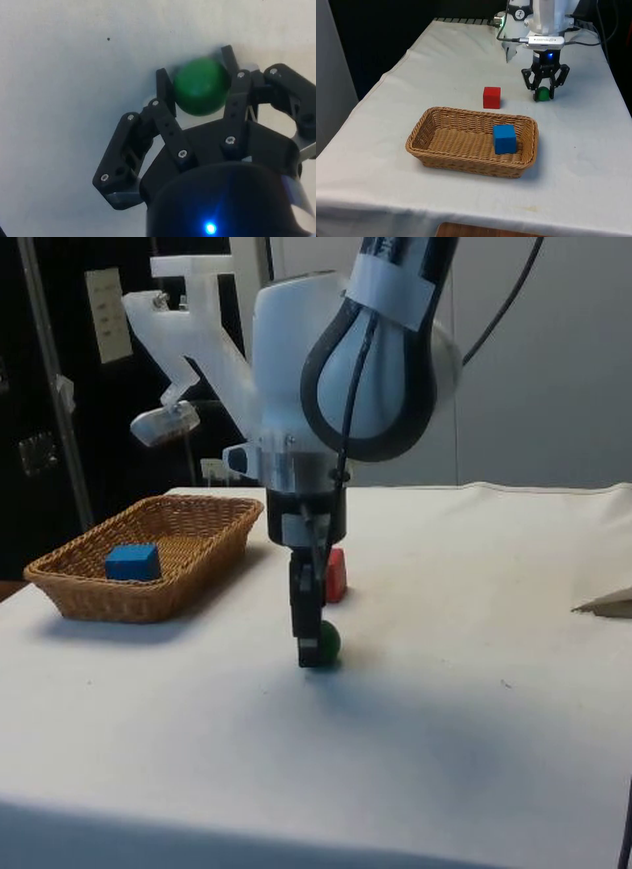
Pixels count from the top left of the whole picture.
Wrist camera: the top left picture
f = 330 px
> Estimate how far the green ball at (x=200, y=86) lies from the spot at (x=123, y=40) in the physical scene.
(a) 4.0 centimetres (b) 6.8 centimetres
(b) 6.8 centimetres
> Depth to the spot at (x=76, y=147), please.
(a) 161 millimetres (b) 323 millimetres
(b) 323 millimetres
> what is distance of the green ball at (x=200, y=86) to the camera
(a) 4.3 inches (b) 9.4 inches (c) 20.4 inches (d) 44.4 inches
(b) 9.4 inches
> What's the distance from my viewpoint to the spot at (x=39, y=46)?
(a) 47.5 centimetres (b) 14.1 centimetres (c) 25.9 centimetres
(c) 25.9 centimetres
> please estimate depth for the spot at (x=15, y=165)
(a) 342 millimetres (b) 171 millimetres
(a) 342 millimetres
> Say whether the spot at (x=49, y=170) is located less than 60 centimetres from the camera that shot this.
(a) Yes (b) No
(a) Yes
